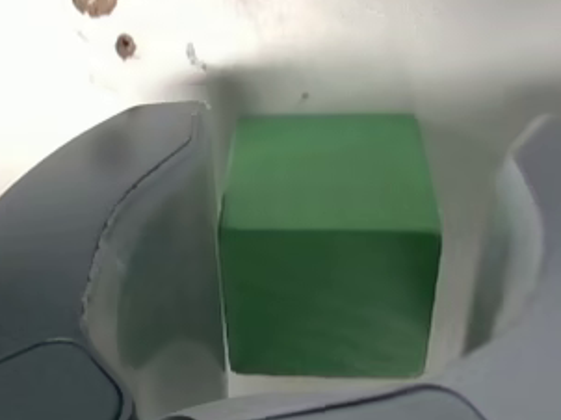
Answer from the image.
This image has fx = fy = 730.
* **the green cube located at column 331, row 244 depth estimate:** 0.12 m.
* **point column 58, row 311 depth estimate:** 0.08 m.
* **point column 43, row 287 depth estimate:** 0.08 m.
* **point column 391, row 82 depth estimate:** 0.15 m.
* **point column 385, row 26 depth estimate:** 0.15 m.
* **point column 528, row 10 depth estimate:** 0.14 m.
